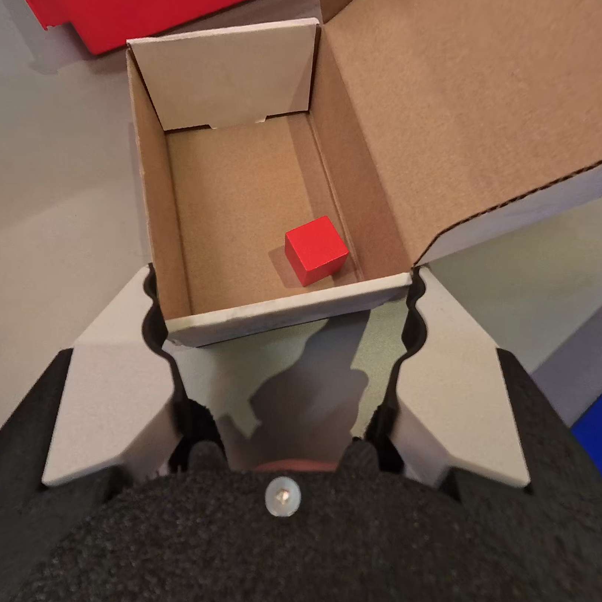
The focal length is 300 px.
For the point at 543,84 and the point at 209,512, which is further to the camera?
the point at 543,84

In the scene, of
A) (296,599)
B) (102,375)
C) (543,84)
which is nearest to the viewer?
(296,599)

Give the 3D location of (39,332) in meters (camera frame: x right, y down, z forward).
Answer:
(-0.143, 0.017, 0.156)

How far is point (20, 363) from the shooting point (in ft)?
0.497

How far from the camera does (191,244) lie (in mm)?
176

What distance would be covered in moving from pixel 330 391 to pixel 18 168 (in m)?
0.237

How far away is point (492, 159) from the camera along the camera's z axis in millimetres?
110

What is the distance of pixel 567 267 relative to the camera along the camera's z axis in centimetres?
19.6

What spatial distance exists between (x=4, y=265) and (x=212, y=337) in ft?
0.441

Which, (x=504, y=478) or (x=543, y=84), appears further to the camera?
(x=543, y=84)

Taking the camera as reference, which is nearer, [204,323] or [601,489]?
[601,489]

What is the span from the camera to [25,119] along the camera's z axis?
0.188 metres

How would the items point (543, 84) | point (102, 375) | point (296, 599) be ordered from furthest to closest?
point (543, 84) > point (102, 375) > point (296, 599)

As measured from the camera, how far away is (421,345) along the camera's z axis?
0.090 metres

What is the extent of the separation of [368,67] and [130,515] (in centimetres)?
18.5

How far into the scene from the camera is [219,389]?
158mm

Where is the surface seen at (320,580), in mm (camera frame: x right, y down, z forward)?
(2, 38, 43)

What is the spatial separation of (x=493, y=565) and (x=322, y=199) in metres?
0.181

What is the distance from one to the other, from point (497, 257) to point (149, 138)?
0.711 feet

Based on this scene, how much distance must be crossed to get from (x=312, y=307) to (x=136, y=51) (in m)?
0.160

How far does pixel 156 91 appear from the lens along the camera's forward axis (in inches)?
6.49

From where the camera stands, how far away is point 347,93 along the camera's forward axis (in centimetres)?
14.9

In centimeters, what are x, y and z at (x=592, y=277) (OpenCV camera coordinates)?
(18.1, -1.6, 19.6)
